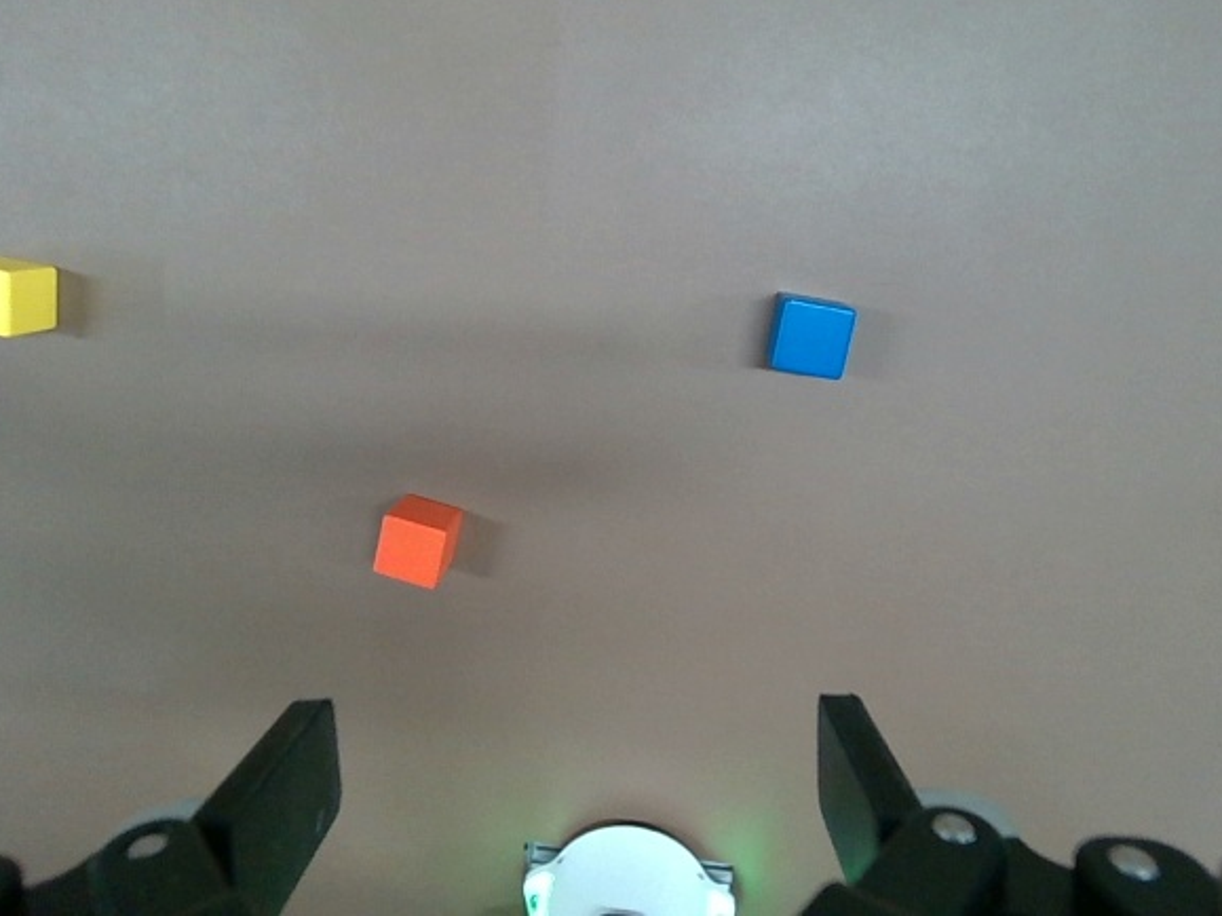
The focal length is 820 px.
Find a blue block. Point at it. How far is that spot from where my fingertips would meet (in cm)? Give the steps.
Where the fingertips would meet: at (578, 710), depth ≈ 16.4 cm
Blue block: at (811, 330), depth ≈ 55.9 cm
Ahead = object depth - fingertip depth = 55.9 - 16.4 = 39.5 cm
Right of the fingertips ≈ 13.4 cm
Down from the fingertips ≈ -11.6 cm
Distance = √(ahead² + right² + down²) = √(39.5² + 13.4² + (-11.6)²) = 43.3 cm
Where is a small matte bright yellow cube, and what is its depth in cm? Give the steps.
Position in the image: (5, 298)
Edges: (4, 258), (4, 336)
Apparent size = 336 - 258 = 78 px
Actual size ≈ 6.0 cm
Distance from the camera = focal length · actual size / apparent size = 820 · 6.0 / 78 = 63.1 cm
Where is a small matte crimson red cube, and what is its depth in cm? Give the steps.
Position in the image: (418, 537)
Edges: (405, 582), (430, 499)
Apparent size = √((430 - 405)² + (582 - 499)²) = 87 px
Actual size ≈ 6.7 cm
Distance from the camera = focal length · actual size / apparent size = 820 · 6.7 / 87 = 63.1 cm
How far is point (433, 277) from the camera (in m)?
0.62
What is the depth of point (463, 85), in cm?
58.1
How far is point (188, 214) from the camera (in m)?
0.62
